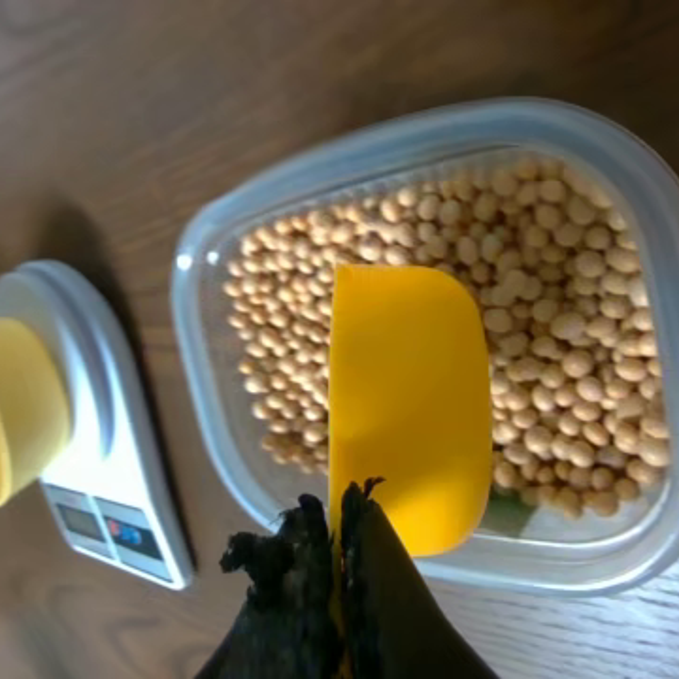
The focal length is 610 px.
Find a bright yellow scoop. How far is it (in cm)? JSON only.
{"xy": [408, 342], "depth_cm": 12.2}
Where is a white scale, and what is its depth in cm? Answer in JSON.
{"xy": [102, 480], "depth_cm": 39.9}
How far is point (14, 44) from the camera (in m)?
0.387
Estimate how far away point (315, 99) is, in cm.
24.6
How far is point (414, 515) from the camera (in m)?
0.117
